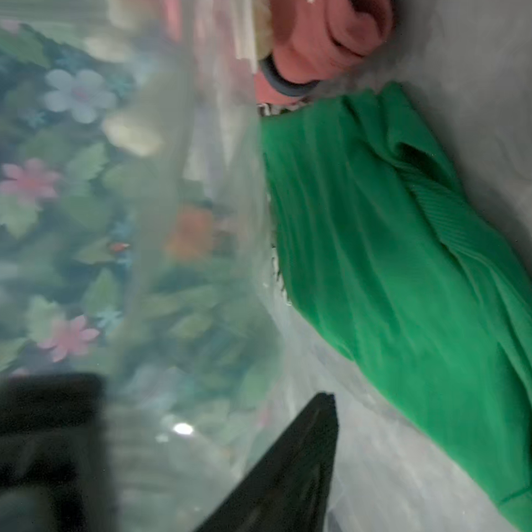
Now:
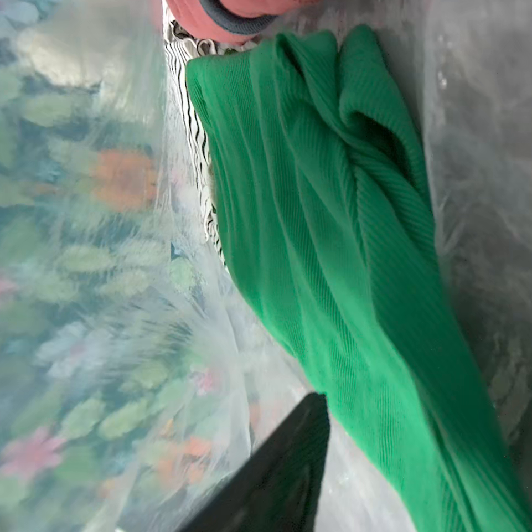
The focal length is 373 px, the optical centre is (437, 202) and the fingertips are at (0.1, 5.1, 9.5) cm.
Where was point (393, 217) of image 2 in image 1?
[445, 215]
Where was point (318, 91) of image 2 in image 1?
[372, 131]
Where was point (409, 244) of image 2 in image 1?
[458, 238]
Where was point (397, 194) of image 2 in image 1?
[445, 197]
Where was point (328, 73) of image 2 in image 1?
[376, 117]
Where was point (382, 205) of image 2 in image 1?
[436, 206]
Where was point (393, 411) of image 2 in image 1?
[438, 380]
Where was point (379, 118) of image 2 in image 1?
[417, 145]
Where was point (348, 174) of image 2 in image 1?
[402, 188]
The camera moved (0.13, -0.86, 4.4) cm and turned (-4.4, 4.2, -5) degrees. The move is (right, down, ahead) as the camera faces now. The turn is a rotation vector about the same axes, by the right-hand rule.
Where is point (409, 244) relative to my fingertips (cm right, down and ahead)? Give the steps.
Match in image 1: (458, 238)
Lens distortion: small
Without the rotation = (458, 238) rotated by (4.4, -4.2, 5) degrees = (429, 210)
Parallax in y = 210 − 244 = -34 px
Pixels from centre = 210 − 202 = 8 px
Depth = (focal length × move down − pixels from centre × move ahead) ÷ parallax = (373 × (-0.86) − 8 × 4.4) ÷ (-34) = (-320.78 − 35.2) ÷ (-34) = -355.98 ÷ (-34) = 10.5 cm
Right of the camera = (x − centre x) × depth ÷ focal length = (409 − 437) × 10.5 ÷ 373 = -0.8 cm
Down from the camera = (y − centre y) × depth ÷ focal length = (244 − 202) × 10.5 ÷ 373 = 1.2 cm
From the fingertips = (right, down, depth) − fingertips = (-0.8, 1.2, 10.5) − (0.1, 5.1, 9.5) = (-0.9, -3.9, 1.0) cm
Between the fingers? no
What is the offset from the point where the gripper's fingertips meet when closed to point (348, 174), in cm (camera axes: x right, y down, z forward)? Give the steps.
Match in image 1: (402, 188)
Lens distortion: small
Without the rotation = (402, 188) rotated by (4.4, -4.2, 5) degrees = (377, 155)
Parallax in x = 377 − 348 = 29 px
Pixels from centre = 377 − 437 = -60 px
Depth = (focal length × move right − pixels from centre × move ahead) ÷ parallax = (373 × 0.13 − (-60) × 4.4) ÷ 29 = (48.49 − (-264)) ÷ 29 = 312.49 ÷ 29 = 10.8 cm
Right of the camera = (x − centre x) × depth ÷ focal length = (348 − 437) × 10.8 ÷ 373 = -2.6 cm
Down from the camera = (y − centre y) × depth ÷ focal length = (174 − 202) × 10.8 ÷ 373 = -0.8 cm
From the fingertips = (right, down, depth) − fingertips = (-2.6, -0.8, 10.8) − (0.1, 5.1, 9.5) = (-2.7, -5.9, 1.3) cm
Between the fingers? no
